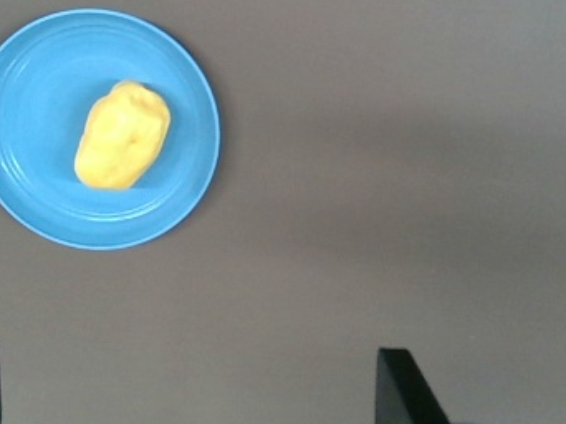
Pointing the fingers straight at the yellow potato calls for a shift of 6.7 cm left and 2.4 cm up.
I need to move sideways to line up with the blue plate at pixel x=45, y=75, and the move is 13.9 cm left.
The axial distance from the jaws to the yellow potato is 31.9 cm.
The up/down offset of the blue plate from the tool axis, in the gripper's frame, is 6.0 cm up.
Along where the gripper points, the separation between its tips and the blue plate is 36.3 cm.
